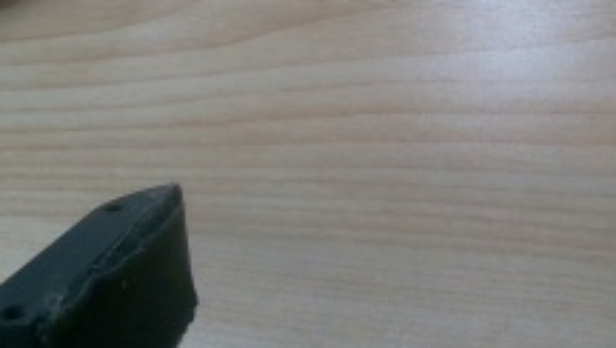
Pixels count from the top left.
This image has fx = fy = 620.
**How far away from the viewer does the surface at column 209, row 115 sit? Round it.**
around 17 cm

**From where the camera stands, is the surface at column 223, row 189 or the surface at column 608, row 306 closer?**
the surface at column 608, row 306

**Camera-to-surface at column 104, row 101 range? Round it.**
around 18 cm

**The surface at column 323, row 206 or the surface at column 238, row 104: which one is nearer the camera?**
the surface at column 323, row 206

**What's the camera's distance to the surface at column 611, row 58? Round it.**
around 16 cm

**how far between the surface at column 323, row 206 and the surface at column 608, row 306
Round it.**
around 7 cm

